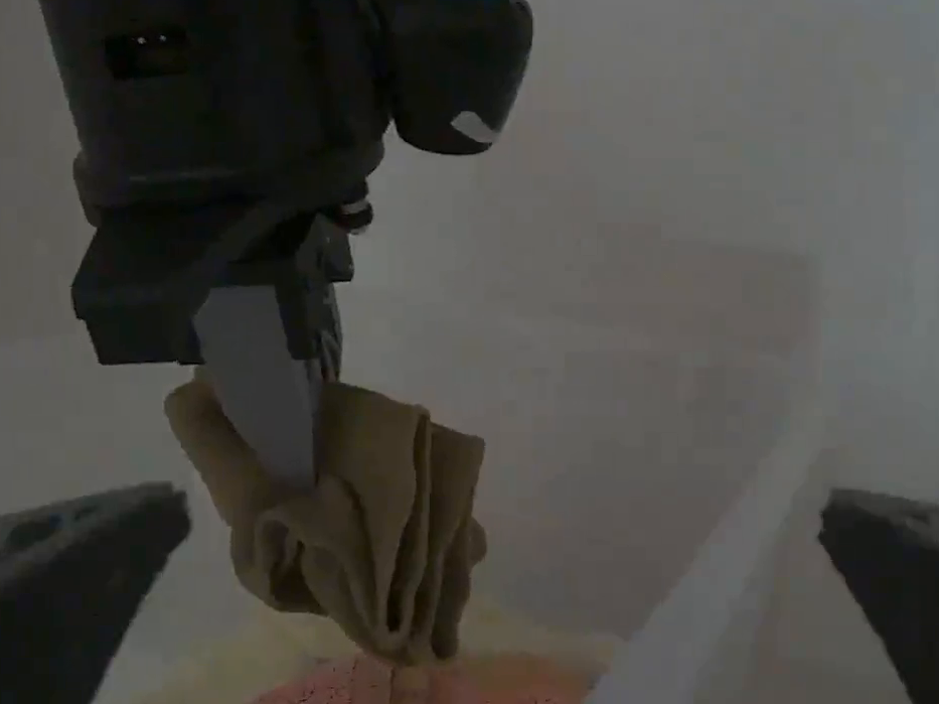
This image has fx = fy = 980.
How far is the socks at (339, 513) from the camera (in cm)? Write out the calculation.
Physical size ~ 9.0 cm
Edges: (196, 472), (485, 556)
Size in pixels = sqrt((485 - 196)**2 + (556 - 472)**2) = 301 px
Depth = focal length * physical size / size in pixels = 980 * 9.0 / 301 = 29.3 cm
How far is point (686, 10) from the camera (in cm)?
61.3
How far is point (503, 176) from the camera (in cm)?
67.5
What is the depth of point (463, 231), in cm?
69.2
